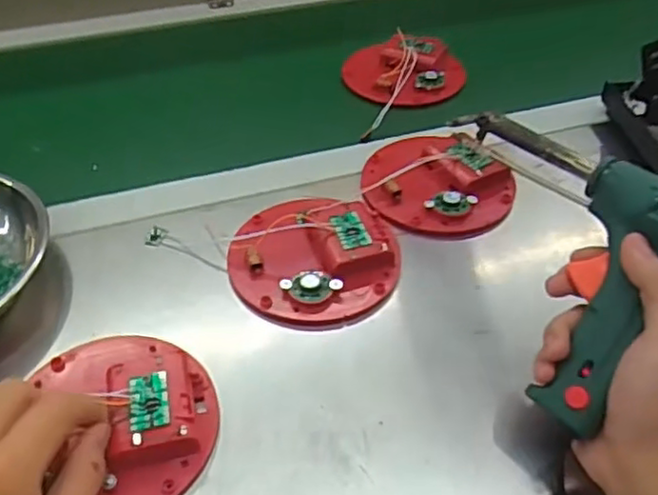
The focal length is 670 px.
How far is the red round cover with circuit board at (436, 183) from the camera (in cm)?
53.7
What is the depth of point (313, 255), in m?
0.471
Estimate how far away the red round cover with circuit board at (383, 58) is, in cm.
68.6
